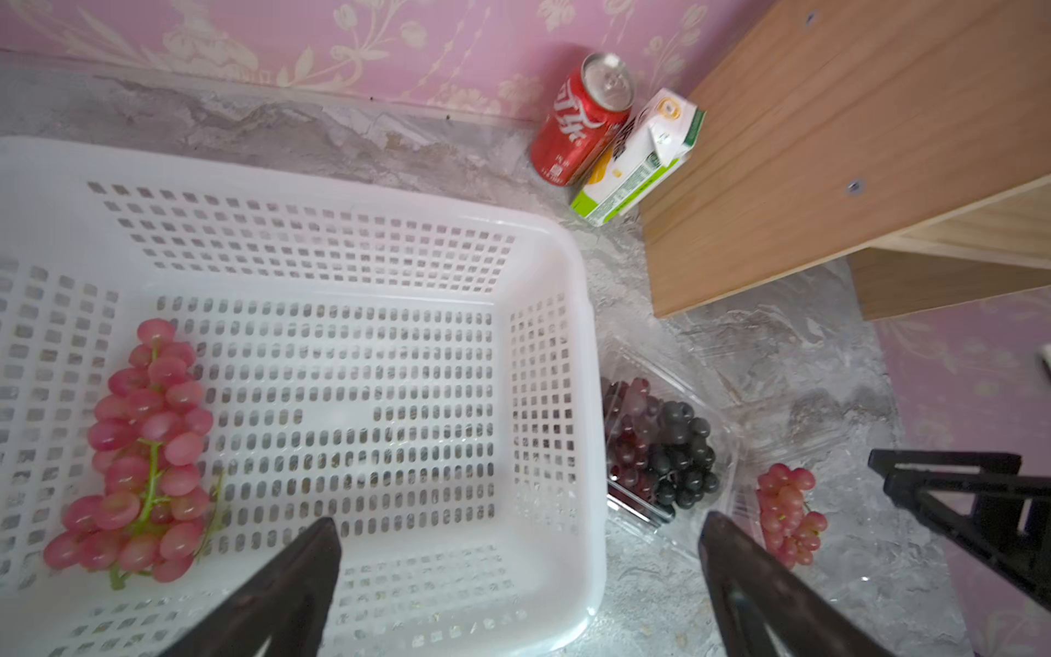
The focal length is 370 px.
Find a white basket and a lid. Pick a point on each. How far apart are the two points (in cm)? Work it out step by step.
White basket: at (385, 318), depth ≈ 32.1 cm
Lid: at (604, 71), depth ≈ 31.8 cm
Offset in the image plane ≈ 27.5 cm
Depth offset = 32.1 − 31.8 = 0.3 cm
Straight-line distance = √(offset in the image plane² + depth offset²) = √(27.5² + 0.3²) = 27.5 cm
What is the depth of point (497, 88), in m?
0.396
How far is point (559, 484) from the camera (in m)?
0.267
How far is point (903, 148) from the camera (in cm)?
22.0
